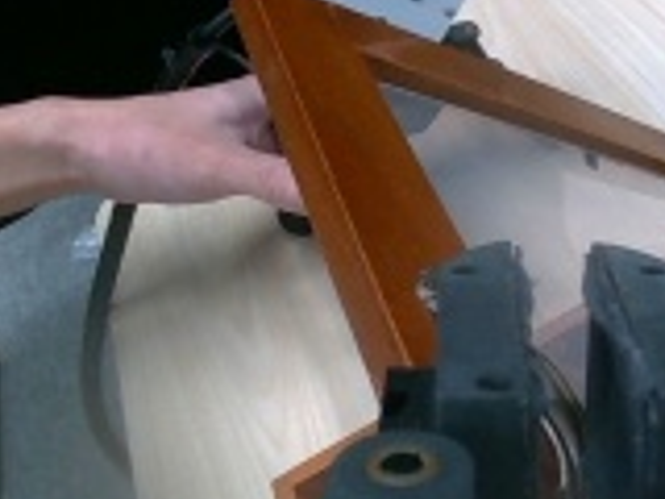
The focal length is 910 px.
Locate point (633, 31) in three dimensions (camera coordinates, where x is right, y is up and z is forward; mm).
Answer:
(159, 115, 459)

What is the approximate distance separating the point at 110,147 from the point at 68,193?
4.3 centimetres

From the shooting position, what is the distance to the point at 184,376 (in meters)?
0.46

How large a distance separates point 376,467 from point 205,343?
39.9cm

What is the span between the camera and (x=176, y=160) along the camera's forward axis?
0.39 meters

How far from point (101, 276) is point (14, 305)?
1.42 meters

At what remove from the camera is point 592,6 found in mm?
488

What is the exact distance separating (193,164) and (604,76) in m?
0.21

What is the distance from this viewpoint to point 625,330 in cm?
8.8

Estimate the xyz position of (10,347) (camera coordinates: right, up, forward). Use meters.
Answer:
(-0.582, -0.181, 1.772)

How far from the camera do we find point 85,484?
4.796 feet

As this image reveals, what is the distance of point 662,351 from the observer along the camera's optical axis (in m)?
0.08

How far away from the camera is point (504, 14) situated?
521 mm

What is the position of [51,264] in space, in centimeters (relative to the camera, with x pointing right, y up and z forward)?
(-54.0, -3.0, 188.3)

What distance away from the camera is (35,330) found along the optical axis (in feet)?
5.81

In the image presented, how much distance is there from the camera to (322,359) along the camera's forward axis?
0.42m
